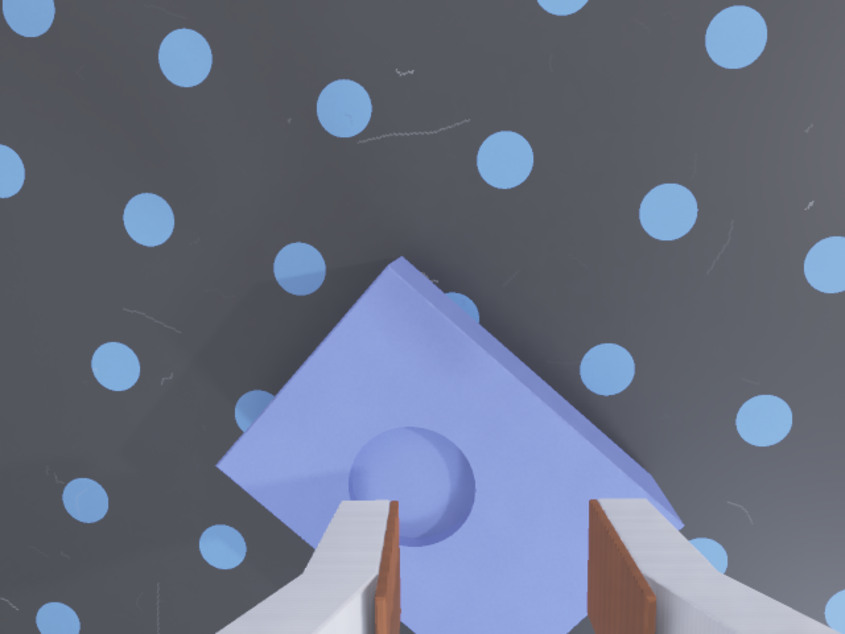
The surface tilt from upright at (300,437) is 90°.
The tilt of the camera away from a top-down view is 11°.
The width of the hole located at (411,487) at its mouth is 3.2 cm.
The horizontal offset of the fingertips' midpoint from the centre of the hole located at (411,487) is 1.9 cm.
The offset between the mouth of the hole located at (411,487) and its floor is 0.4 cm.
